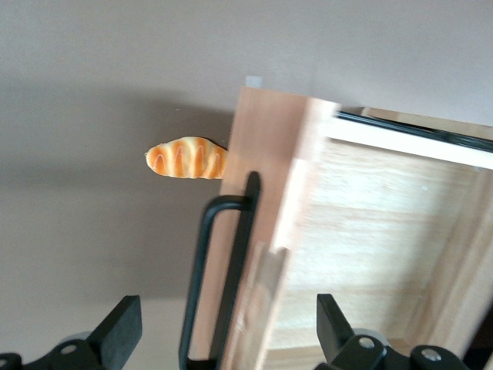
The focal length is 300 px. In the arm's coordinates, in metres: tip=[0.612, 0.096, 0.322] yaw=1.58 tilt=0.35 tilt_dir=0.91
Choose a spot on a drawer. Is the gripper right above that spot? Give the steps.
Drawer: pixel (265, 200)
Where the gripper would land: (208, 233)
Offset right in the picture ≈ 0.036 m
Offset up in the picture ≈ 0.030 m
Picture right, in the arm's axes = (cos(yaw), sin(yaw)) = (cos(1.58), sin(1.58)) = (-0.009, 1.000)
Picture up, in the arm's axes = (-sin(yaw), cos(yaw)) = (-1.000, -0.009)
Move = offset right * picture right + offset up * picture up = 0.036 * (-0.009, 1.000) + 0.030 * (-1.000, -0.009) = (-0.030, 0.036) m
Goal = tip + move = (0.612, 0.096) + (-0.030, 0.036) = (0.582, 0.132) m
Length of the move = sqrt((-0.030)^2 + 0.036^2) = 0.047 m
Lined up (within 0.02 m)? 0.047 >= 0.02, so no
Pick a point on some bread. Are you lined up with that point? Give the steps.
Bread: pixel (188, 158)
Where the gripper would land: (208, 233)
Offset right in the picture ≈ 0.009 m, ignoring height (the point only appears left of the landing spot because of the viewpoint)
Offset up in the picture ≈ -0.007 m, ignoring height (the point only appears above the landing spot because of the viewpoint)
Picture right, in the arm's axes = (cos(yaw), sin(yaw)) = (cos(1.58), sin(1.58)) = (-0.009, 1.000)
Picture up, in the arm's axes = (-sin(yaw), cos(yaw)) = (-1.000, -0.009)
Move = offset right * picture right + offset up * picture up = 0.009 * (-0.009, 1.000) + (-0.007) * (-1.000, -0.009) = (0.007, 0.009) m
Goal = tip + move = (0.612, 0.096) + (0.007, 0.009) = (0.619, 0.105) m
Length of the move = sqrt(0.007^2 + 0.009^2) = 0.011 m
Lined up (within 0.02 m)? 0.011 < 0.02, so yes
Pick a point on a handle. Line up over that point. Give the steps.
Handle: pixel (231, 300)
Where the gripper would land: (208, 233)
Offset right in the picture ≈ 0.012 m
Offset up in the picture ≈ -0.051 m
Picture right, in the arm's axes = (cos(yaw), sin(yaw)) = (cos(1.58), sin(1.58)) = (-0.009, 1.000)
Picture up, in the arm's axes = (-sin(yaw), cos(yaw)) = (-1.000, -0.009)
Move = offset right * picture right + offset up * picture up = 0.012 * (-0.009, 1.000) + (-0.051) * (-1.000, -0.009) = (0.051, 0.012) m
Goal = tip + move = (0.612, 0.096) + (0.051, 0.012) = (0.663, 0.108) m
Length of the move = sqrt(0.051^2 + 0.012^2) = 0.052 m
Already lined up (within 0.02 m)? 0.052 >= 0.02, so no
